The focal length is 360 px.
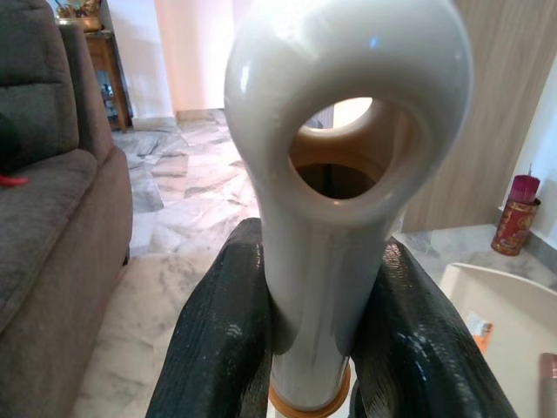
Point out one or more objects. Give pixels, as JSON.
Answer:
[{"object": "broom handle", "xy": [327, 218]}]

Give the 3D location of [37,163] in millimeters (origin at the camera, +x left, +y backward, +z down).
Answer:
(591, -850, -105)

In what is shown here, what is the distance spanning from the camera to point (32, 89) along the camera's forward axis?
2.792ft

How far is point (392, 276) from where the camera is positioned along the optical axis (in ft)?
0.236

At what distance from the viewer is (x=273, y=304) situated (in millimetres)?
68

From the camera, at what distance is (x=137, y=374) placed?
931 millimetres

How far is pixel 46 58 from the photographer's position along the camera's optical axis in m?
0.847

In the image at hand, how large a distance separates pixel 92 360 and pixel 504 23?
5.180ft

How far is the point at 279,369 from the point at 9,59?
1047mm

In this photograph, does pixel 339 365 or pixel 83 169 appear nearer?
pixel 339 365

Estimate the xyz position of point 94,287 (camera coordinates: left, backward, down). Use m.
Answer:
(0.462, -0.865, 0.198)

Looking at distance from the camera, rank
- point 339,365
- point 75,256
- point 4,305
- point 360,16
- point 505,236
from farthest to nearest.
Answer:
1. point 505,236
2. point 75,256
3. point 4,305
4. point 339,365
5. point 360,16

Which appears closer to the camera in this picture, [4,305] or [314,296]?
[314,296]

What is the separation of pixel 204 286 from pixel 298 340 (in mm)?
22

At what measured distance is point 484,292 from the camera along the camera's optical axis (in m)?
0.651

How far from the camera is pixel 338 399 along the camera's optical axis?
96mm

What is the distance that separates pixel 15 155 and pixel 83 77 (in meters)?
0.278

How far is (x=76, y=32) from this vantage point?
956mm
